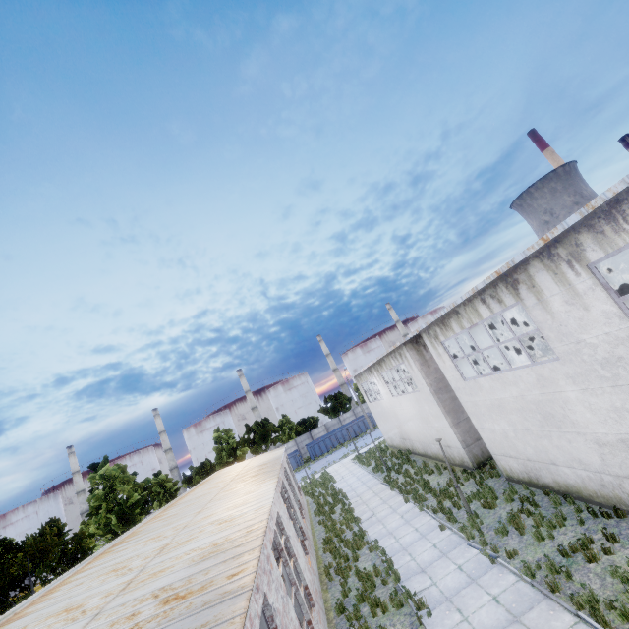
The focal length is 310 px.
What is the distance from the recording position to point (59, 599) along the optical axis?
7.33 meters

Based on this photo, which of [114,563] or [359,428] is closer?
[114,563]

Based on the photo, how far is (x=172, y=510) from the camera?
14695 millimetres

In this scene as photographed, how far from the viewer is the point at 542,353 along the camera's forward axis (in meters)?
16.8

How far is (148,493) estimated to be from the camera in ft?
187

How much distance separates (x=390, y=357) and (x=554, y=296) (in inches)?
545

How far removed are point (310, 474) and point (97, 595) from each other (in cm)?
3585

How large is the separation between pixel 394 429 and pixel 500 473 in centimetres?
1300

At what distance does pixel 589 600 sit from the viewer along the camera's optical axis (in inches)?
283

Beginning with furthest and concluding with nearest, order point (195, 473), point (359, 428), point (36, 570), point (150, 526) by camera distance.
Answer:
point (195, 473) > point (359, 428) > point (36, 570) > point (150, 526)

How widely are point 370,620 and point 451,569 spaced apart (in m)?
3.23

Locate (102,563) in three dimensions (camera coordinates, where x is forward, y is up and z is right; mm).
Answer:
(9250, -7328, -6229)

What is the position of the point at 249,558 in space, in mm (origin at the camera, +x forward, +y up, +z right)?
(5672, -4405, -1179)

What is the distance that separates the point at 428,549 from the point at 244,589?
11163 millimetres

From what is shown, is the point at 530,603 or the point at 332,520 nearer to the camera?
the point at 530,603

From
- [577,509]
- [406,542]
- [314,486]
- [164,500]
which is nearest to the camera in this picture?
[577,509]

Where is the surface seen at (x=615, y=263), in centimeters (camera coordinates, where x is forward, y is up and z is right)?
(1888, 304, 1808)

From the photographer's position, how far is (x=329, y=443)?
48938 millimetres

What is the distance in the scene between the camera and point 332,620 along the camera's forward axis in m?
11.3

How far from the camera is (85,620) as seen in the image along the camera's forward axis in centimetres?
553

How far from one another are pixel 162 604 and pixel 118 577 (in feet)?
11.4

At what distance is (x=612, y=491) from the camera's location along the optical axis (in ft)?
31.6
